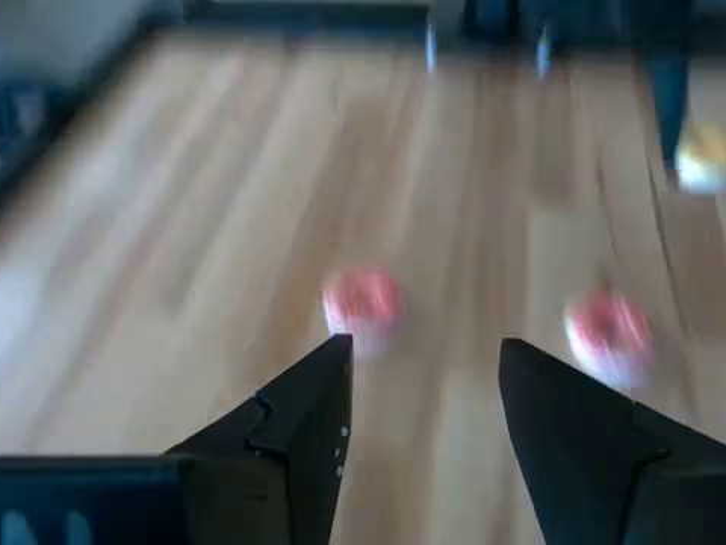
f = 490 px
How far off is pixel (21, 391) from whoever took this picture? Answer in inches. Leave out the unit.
12.1
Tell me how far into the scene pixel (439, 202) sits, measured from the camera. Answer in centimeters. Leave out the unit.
36.7
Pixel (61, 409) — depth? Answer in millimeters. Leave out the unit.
298
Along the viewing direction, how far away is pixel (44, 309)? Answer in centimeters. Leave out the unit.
34.3
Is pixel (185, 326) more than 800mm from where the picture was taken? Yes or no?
No
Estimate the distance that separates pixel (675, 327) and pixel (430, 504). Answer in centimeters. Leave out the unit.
18.3
